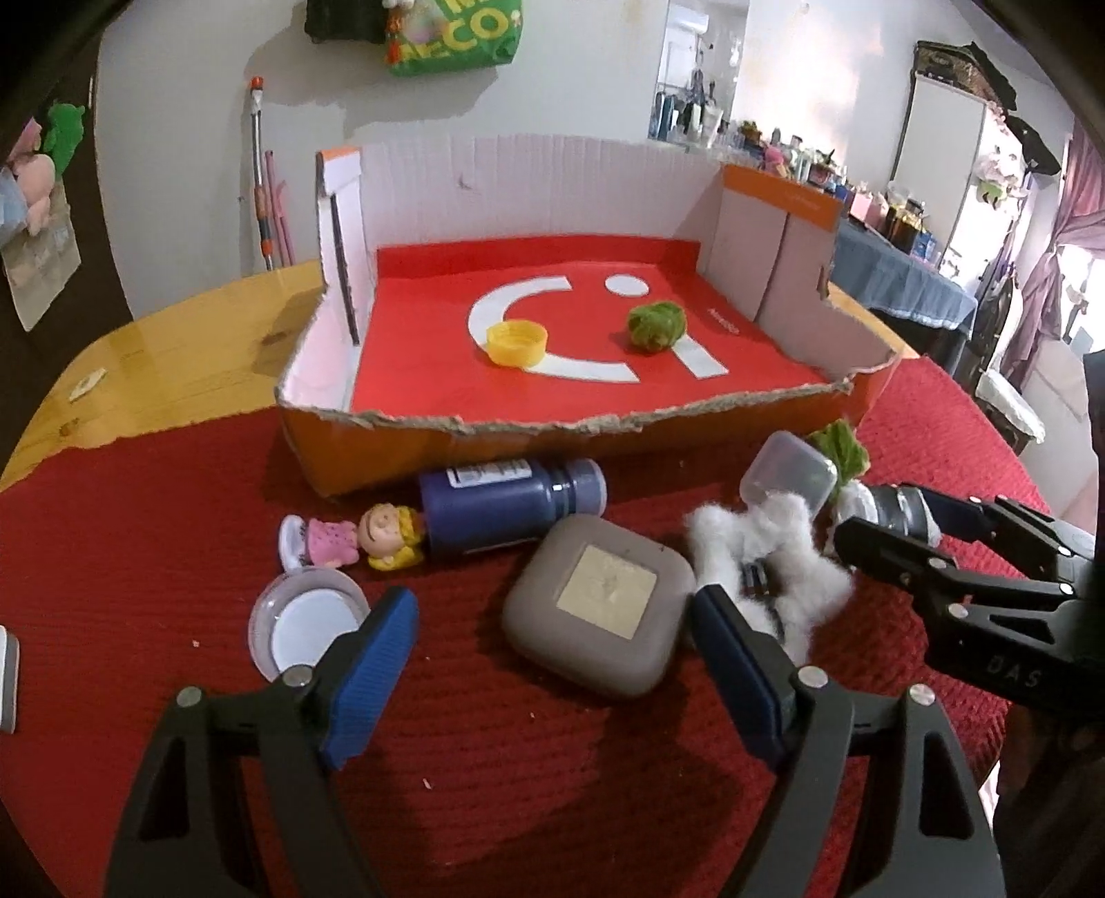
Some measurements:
grip width for the pale label	0.02 meters
farther target (the dark blue bottle, the yellow bottle cap)	the yellow bottle cap
depth order the green fuzzy ball vs the pale label - farther	the green fuzzy ball
